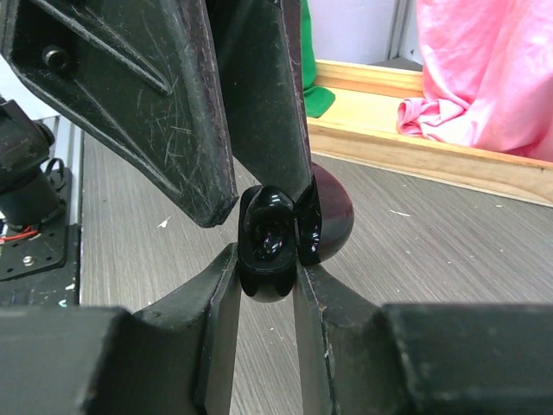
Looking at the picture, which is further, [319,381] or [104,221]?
[104,221]

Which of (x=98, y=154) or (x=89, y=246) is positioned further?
(x=98, y=154)

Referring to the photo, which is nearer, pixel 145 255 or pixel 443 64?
pixel 145 255

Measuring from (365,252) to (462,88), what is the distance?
0.353 m

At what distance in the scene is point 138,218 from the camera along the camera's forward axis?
0.433m

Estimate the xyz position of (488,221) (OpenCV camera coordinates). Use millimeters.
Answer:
(255, 12, 395)

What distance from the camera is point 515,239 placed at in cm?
37.4

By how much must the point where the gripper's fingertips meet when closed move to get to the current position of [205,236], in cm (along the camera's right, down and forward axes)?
(-7.7, 1.2, 25.4)

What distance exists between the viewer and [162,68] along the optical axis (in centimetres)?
8.7

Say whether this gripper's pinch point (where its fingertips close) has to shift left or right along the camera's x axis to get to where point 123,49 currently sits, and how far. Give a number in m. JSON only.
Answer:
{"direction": "left", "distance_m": 0.038}

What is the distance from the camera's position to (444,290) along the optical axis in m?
0.333

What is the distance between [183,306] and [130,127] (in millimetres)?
54

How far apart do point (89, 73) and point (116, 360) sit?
9.4 centimetres

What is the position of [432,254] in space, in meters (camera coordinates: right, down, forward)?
(0.174, 0.047, 0.366)

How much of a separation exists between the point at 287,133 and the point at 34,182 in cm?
39.5

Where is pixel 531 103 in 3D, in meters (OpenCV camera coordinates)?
(0.276, -0.115, 0.356)

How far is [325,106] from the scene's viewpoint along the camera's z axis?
1.985ft

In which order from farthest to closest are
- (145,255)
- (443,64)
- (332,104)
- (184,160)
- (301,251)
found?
(332,104), (443,64), (145,255), (301,251), (184,160)

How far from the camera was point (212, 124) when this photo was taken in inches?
3.30

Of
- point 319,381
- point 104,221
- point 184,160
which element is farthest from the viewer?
point 104,221

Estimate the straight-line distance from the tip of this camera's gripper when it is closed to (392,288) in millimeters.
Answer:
232

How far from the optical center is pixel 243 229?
0.125 m

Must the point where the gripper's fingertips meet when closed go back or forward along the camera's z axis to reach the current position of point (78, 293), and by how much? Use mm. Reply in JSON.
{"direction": "forward", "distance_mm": 207}

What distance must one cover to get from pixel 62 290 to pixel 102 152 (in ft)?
0.896

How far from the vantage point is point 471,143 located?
446 mm

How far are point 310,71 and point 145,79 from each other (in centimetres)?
59.3

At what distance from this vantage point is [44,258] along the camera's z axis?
381mm
